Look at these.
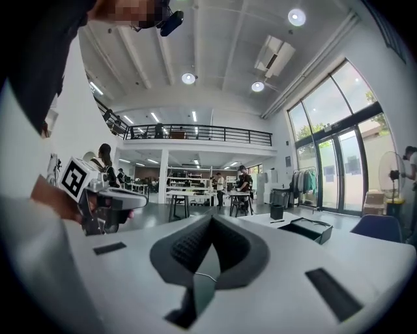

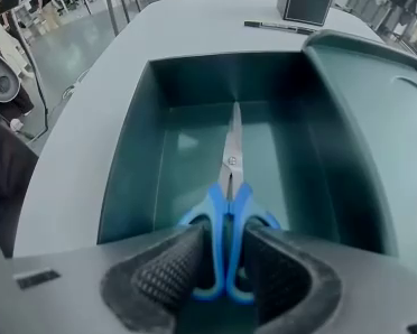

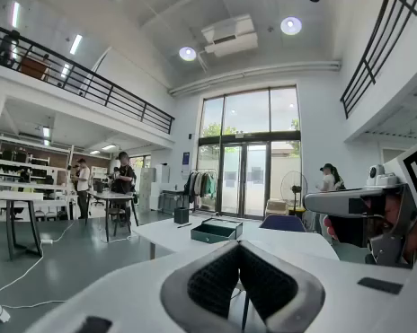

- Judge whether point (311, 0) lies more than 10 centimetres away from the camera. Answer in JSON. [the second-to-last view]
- {"answer": true}
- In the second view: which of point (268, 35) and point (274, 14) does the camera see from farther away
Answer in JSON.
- {"answer": "point (274, 14)"}
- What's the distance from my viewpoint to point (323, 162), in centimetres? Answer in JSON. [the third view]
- {"answer_cm": 290}
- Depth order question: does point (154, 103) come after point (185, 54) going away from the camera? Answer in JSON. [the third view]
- {"answer": true}
